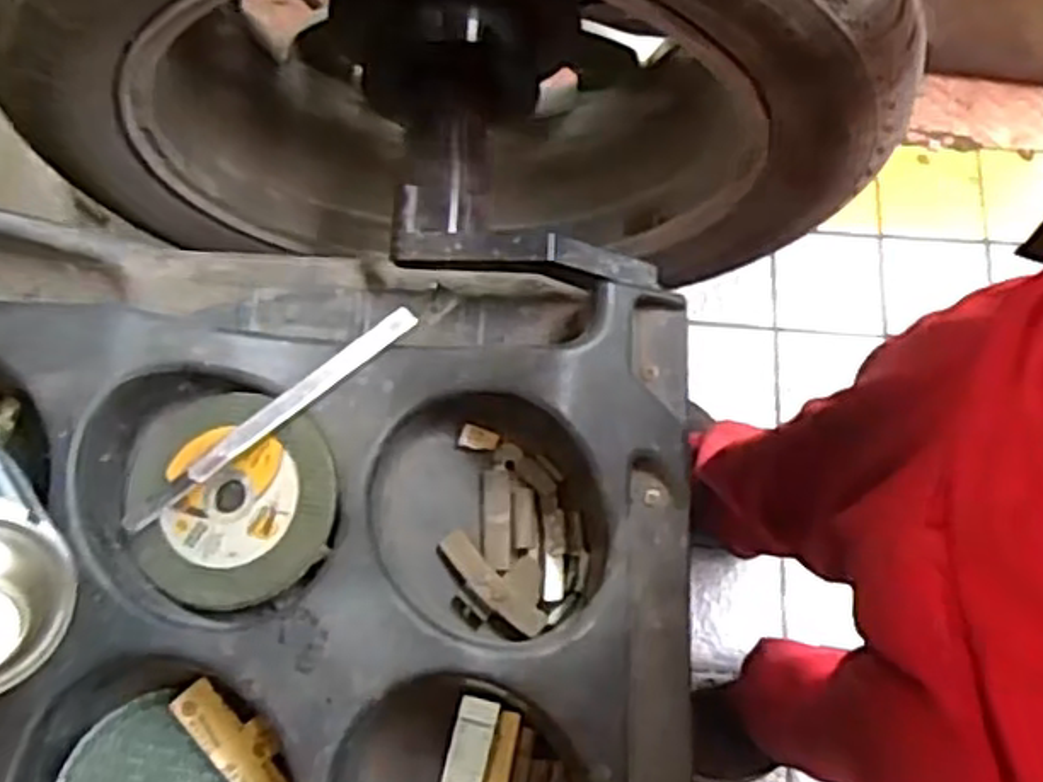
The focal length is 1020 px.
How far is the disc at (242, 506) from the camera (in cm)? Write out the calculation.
Opposite edges: (232, 391), (232, 614)
True size ~ 10.2 cm
Apparent size = 614 - 391 = 223 px
Depth = focal length * true size / apparent size = 1020 * 10.2 / 223 = 46.7 cm
